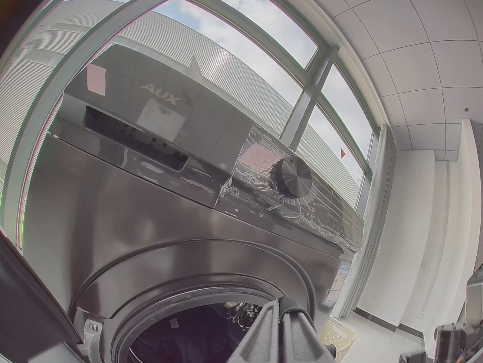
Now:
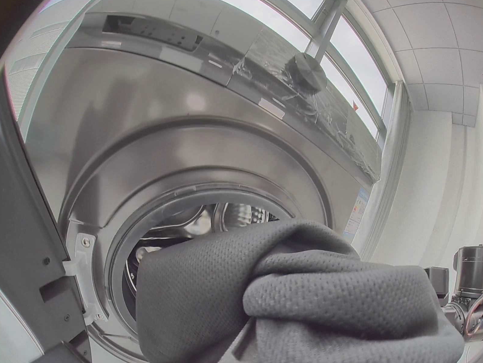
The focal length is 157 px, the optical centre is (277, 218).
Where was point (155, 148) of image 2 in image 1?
[152, 263]
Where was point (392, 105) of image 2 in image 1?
[378, 148]
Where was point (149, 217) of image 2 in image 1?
[151, 316]
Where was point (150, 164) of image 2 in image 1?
[149, 275]
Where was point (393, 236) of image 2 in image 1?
[382, 276]
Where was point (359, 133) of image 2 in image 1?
[341, 216]
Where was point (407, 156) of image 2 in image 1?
[392, 196]
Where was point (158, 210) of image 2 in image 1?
[159, 311]
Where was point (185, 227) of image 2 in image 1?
hidden
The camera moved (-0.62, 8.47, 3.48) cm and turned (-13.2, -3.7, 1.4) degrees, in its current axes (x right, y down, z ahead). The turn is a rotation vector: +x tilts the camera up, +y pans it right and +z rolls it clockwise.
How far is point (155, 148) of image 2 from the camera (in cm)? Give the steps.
Match in image 1: (152, 263)
Lens distortion: too large to triangulate
Depth: about 11.9 cm
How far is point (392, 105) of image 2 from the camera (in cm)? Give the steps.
Match in image 1: (378, 148)
Lens distortion: too large to triangulate
Depth: about 152.0 cm
